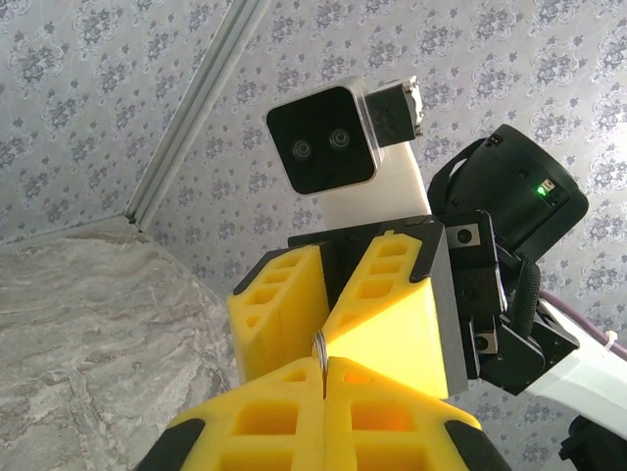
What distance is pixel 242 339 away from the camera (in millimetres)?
109

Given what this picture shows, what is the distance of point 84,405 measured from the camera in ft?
1.578

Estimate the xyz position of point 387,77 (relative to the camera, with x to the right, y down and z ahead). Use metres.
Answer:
(0.118, -0.272, 0.655)

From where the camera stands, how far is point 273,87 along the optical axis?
0.717 metres

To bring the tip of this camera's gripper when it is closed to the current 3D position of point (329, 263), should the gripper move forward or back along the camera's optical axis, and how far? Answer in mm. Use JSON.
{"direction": "forward", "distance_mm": 71}

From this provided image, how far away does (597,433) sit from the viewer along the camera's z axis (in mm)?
375

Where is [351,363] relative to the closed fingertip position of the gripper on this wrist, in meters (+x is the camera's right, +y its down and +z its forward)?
(0.006, -0.006, -0.007)

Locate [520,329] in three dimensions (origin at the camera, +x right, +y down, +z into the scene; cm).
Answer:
(12.5, 5.7, 23.6)

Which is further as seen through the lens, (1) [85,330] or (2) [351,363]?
(1) [85,330]

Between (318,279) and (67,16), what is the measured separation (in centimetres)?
50.2

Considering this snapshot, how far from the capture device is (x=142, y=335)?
61.3 centimetres

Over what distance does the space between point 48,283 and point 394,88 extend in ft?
2.063

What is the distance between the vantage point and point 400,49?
0.639m

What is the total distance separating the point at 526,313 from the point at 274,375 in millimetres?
210

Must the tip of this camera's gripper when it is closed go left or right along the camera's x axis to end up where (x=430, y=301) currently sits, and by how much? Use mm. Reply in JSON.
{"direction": "right", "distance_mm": 30}

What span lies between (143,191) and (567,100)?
0.807m

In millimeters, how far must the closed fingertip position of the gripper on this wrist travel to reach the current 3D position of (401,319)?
27

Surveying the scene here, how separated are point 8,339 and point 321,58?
0.632 meters

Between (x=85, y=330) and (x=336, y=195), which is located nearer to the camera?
(x=336, y=195)

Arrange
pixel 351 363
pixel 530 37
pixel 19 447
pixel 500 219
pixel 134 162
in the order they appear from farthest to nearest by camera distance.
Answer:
1. pixel 134 162
2. pixel 530 37
3. pixel 19 447
4. pixel 500 219
5. pixel 351 363

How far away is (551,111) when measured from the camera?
1.955 feet

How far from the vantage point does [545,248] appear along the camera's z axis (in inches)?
9.28

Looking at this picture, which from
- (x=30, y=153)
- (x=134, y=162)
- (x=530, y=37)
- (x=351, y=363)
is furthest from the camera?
(x=134, y=162)

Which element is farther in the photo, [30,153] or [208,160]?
[208,160]

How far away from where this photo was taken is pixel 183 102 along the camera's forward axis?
2.436ft

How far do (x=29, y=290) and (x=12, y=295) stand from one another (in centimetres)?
2.3

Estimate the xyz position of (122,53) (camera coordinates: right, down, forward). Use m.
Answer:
(-0.283, -0.264, 0.551)
